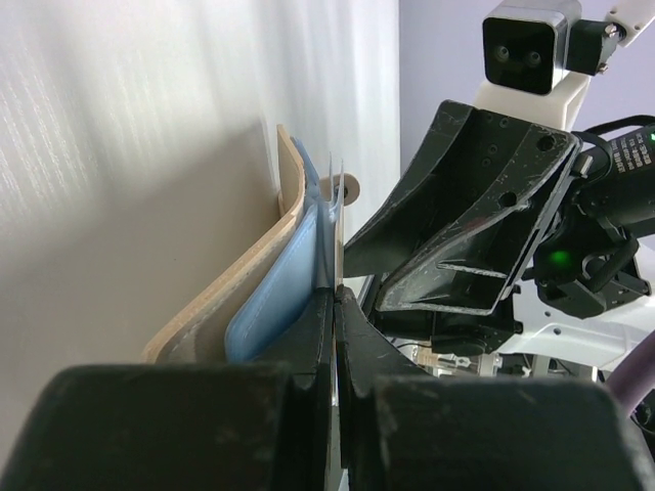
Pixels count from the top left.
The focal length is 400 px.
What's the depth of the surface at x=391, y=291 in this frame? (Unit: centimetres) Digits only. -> 17.9
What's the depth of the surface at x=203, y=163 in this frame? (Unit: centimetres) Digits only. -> 15.9
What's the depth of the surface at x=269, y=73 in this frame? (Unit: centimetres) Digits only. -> 20.7
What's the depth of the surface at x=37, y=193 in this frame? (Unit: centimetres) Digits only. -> 9.7
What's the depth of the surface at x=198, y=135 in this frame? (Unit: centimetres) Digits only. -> 15.5
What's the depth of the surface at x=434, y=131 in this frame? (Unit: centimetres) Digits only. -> 23.0
